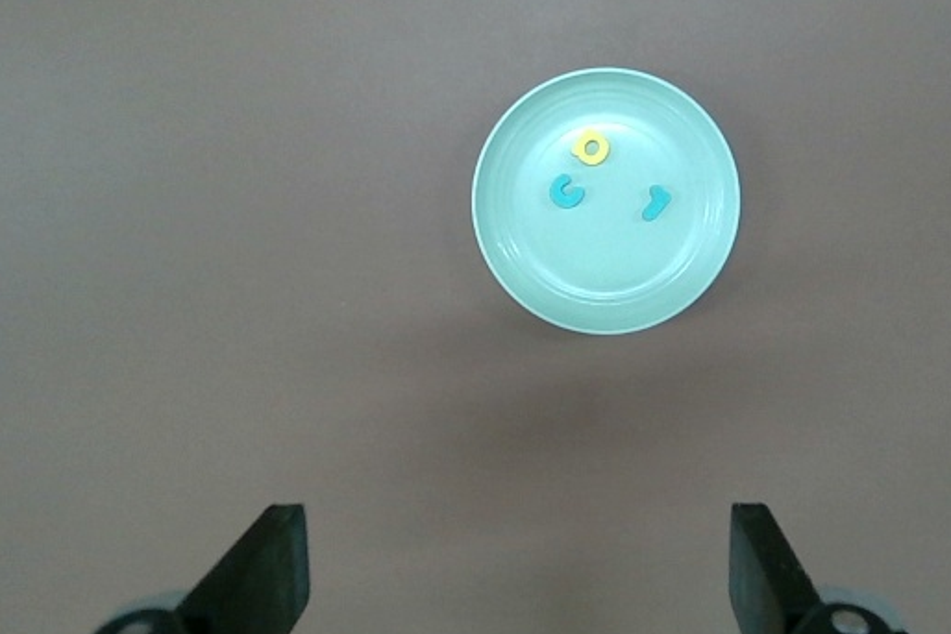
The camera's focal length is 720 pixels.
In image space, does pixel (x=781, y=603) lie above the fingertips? No.
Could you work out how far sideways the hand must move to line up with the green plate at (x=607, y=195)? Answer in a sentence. The side offset from the fingertips to the green plate at (x=607, y=195) works out to 4.1 centimetres to the right.
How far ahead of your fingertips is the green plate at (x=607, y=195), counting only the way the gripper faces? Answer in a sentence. Looking down the gripper's axis, the fingertips are behind the green plate at (x=607, y=195) by 39.0 centimetres.
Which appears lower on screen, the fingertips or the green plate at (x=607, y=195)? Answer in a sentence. In the picture, the fingertips appear lower than the green plate at (x=607, y=195).
